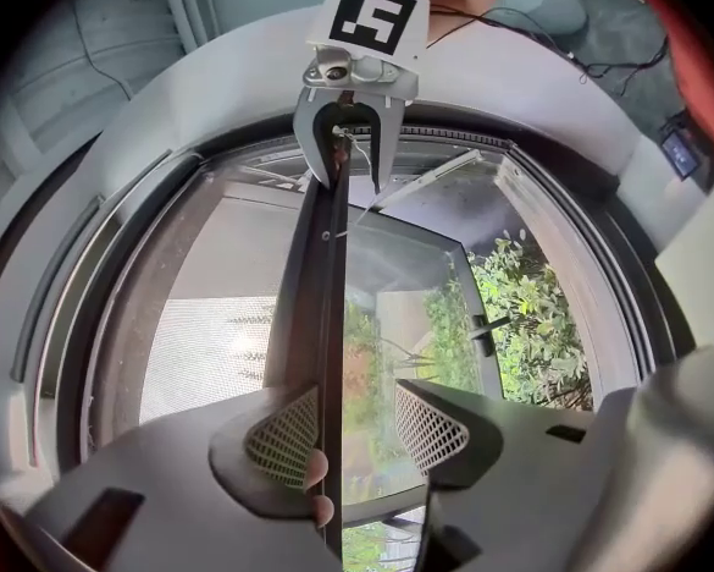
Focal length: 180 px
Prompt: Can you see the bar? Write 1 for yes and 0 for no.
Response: 1

